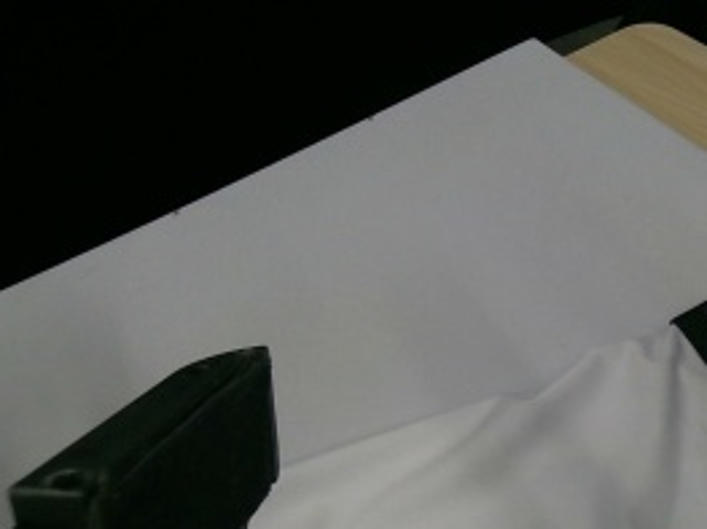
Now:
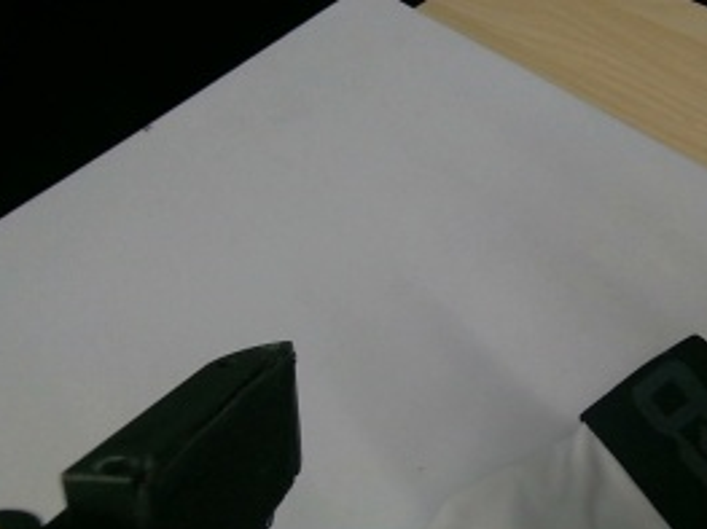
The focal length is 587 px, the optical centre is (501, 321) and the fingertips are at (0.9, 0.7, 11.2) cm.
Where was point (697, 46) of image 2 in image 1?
out of view
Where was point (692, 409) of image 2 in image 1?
out of view
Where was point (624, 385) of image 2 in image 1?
[702, 306]
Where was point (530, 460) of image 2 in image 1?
[639, 340]
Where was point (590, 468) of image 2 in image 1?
[675, 348]
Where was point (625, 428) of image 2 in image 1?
[699, 329]
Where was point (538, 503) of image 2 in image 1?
[644, 361]
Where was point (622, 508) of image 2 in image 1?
[693, 371]
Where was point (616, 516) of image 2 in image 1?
[689, 375]
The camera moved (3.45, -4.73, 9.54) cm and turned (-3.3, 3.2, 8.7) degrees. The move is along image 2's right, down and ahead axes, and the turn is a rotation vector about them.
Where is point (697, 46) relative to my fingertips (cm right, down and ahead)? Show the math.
Match in image 1: out of view, so can't triangulate
Estimated depth ≈ 25.4 cm
Right of the camera = (x - centre x) · depth / focal length = (697 - 501) · 25.4 / 587 = 8.5 cm
Down from the camera = (y - centre y) · depth / focal length = (46 - 321) · 25.4 / 587 = -11.9 cm
Offset = (right, down, depth) - fingertips = (8.5, -11.9, 25.4) - (0.9, 0.7, 11.2) = (7.6, -12.6, 14.2) cm
Would the fingertips close on that exact spot? no
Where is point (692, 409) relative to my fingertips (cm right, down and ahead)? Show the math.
Match in image 1: out of view, so can't triangulate
Estimated depth ≈ 14.0 cm
Right of the camera = (x - centre x) · depth / focal length = (692 - 501) · 14.0 / 587 = 4.6 cm
Down from the camera = (y - centre y) · depth / focal length = (409 - 321) · 14.0 / 587 = 2.1 cm
Offset = (right, down, depth) - fingertips = (4.6, 2.1, 14.0) - (0.9, 0.7, 11.2) = (3.7, 1.4, 2.8) cm
Would the fingertips close on that exact spot? no
